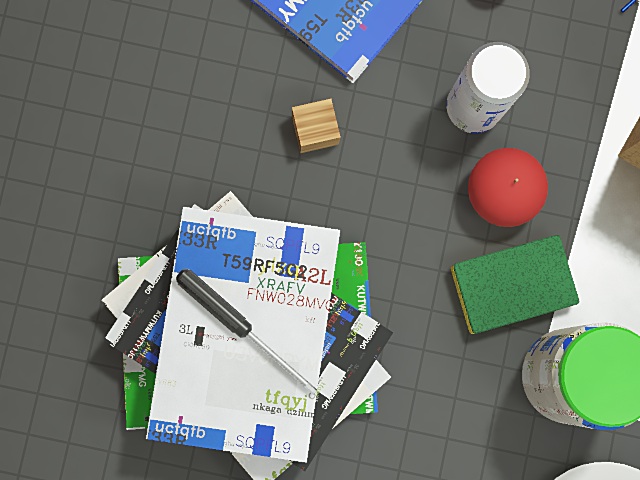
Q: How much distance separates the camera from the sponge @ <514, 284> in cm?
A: 111.3 centimetres
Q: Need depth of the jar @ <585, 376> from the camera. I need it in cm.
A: 97.8 centimetres
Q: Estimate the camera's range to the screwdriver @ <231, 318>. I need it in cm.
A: 103.0 centimetres
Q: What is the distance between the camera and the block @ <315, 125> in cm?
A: 111.1 centimetres
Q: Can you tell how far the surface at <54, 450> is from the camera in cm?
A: 110.9 centimetres
